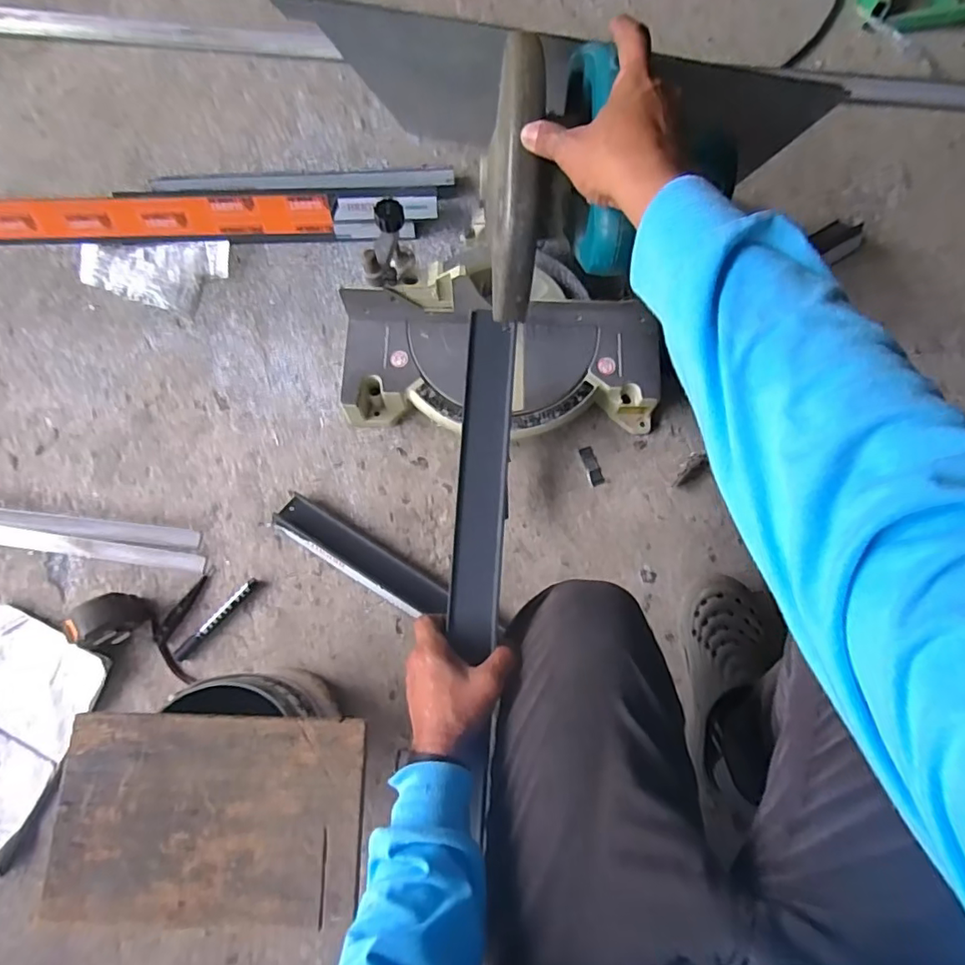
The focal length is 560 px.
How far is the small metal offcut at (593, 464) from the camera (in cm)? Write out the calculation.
Opposite edges: (584, 447), (599, 486)
Real size across the line of sight ≈ 6.4 cm
Size in pixels = sqrt((599 - 584)^2 + (486 - 447)^2) = 42 px
Depth = focal length * real size / size in pixels = 560 * 6.4 / 42 = 85.3 cm
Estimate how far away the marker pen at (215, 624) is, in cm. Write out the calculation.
Opposite edges: (175, 660), (258, 580)
Real size across the line of sight ≈ 16.2 cm
Size in pixels = sqrt((258 - 175)^2 + (660 - 580)^2) = 115 px
Depth = focal length * real size / size in pixels = 560 * 16.2 / 115 = 78.9 cm
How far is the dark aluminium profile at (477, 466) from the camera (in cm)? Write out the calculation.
Opposite edges: (495, 320), (470, 664)
Real size across the line of sight ≈ 35.7 cm
Size in pixels = sqrt((495 - 470)^2 + (664 - 320)^2) = 345 px
Depth = focal length * real size / size in pixels = 560 * 35.7 / 345 = 57.9 cm
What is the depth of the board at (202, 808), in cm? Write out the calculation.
Opposite edges: (55, 818), (361, 829)
Real size across the line of sight ≈ 29.4 cm
Size in pixels = sqrt((361 - 55)^2 + (829 - 818)^2) = 306 px
Depth = focal length * real size / size in pixels = 560 * 29.4 / 306 = 53.8 cm
